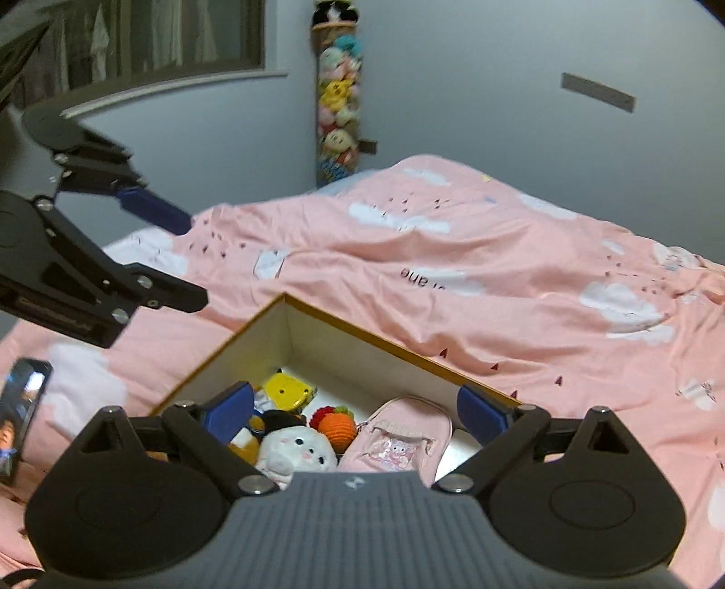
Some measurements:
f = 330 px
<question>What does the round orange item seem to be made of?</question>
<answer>It seems to be made of knitted or crocheted yarn.</answer>
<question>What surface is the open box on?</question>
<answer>A bed with pink bedding</answer>
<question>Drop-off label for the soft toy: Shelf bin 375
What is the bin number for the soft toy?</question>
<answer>The soft toy goes in bin 375.</answer>
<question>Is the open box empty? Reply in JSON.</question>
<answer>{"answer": "no"}</answer>
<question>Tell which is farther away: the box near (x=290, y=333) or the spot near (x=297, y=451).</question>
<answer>The box</answer>
